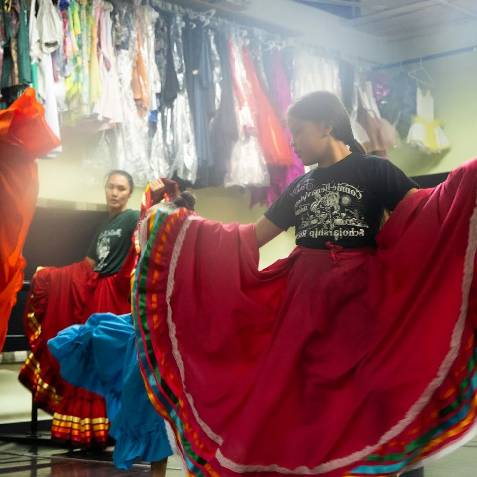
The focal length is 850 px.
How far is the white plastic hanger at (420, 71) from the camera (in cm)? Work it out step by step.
Opposite edges: (419, 57), (433, 87)
True size ≈ 32.0 cm
Size in pixels = √((433 − 419)² + (87 − 57)²) = 33 px
Distance = focal length × true size / size in pixels = 850 × 32.0 / 33 = 824.2 cm
